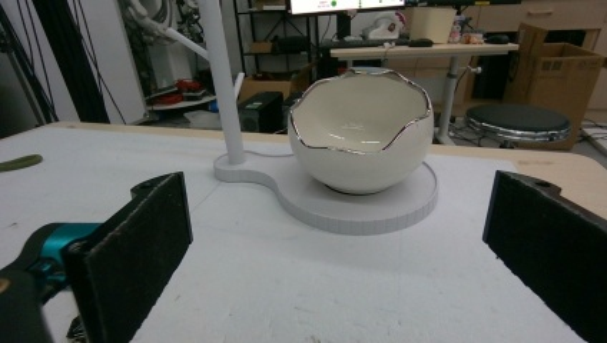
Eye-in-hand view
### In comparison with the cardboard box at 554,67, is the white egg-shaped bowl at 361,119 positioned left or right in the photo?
Left.

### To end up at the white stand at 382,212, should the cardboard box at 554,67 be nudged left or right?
Left.

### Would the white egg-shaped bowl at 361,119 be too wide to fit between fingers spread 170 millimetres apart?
No.

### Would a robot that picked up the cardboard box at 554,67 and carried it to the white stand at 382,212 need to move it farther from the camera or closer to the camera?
Closer.

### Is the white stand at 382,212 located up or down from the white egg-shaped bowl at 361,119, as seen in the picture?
Down.

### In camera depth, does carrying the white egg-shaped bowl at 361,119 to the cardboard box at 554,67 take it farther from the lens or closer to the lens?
Farther.

